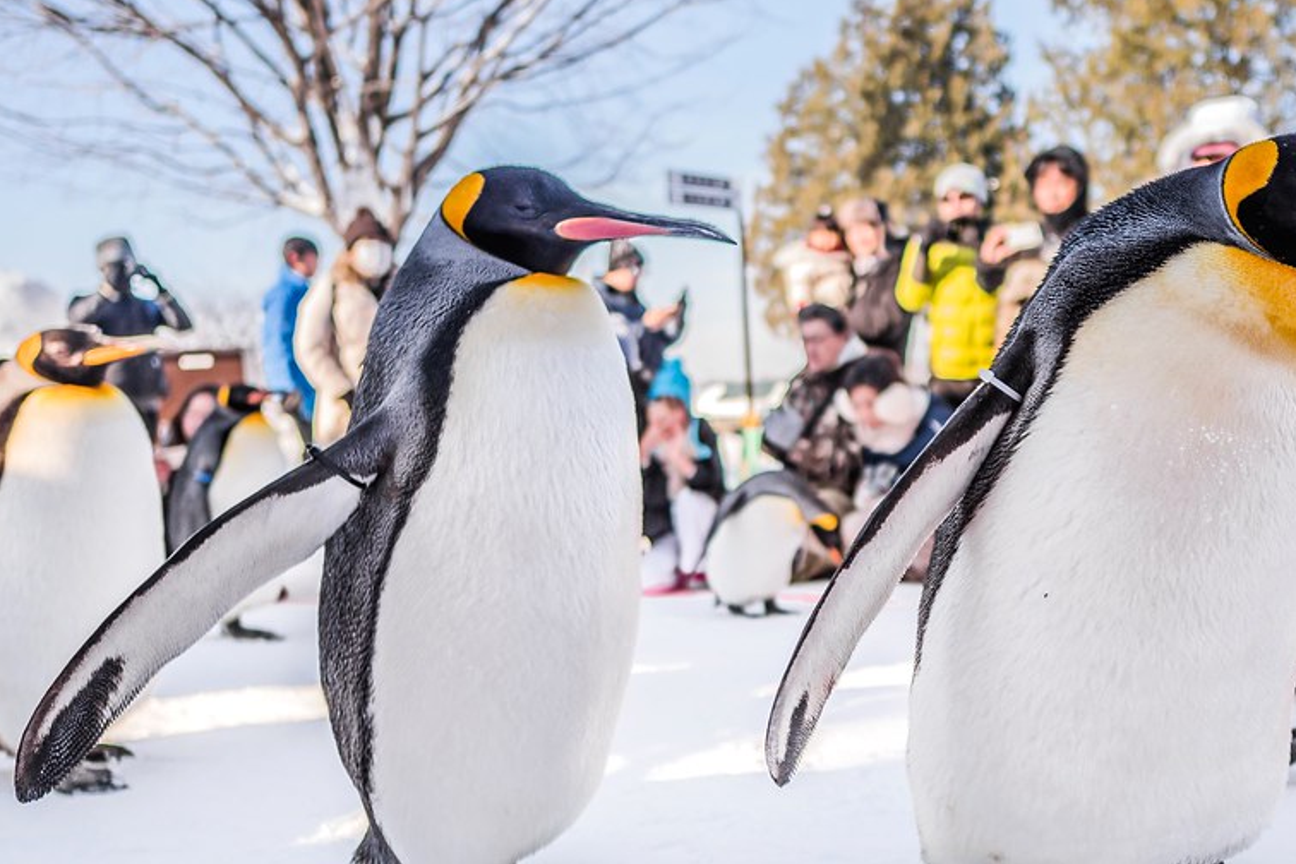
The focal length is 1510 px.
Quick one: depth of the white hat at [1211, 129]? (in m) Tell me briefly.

About 3.95 m.

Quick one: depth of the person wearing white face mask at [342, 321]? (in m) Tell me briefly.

About 4.83 m.

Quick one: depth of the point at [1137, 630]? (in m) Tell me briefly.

About 1.88 m.

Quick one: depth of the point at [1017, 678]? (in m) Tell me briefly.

About 1.91 m.

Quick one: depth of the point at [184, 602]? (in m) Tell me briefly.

About 1.92 m.

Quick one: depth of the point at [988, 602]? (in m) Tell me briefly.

About 1.93 m.

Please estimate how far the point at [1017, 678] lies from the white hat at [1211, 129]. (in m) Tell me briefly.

Roughly 2.46 m in a straight line.

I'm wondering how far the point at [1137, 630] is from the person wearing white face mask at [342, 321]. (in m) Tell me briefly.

Around 3.60 m, point to point.

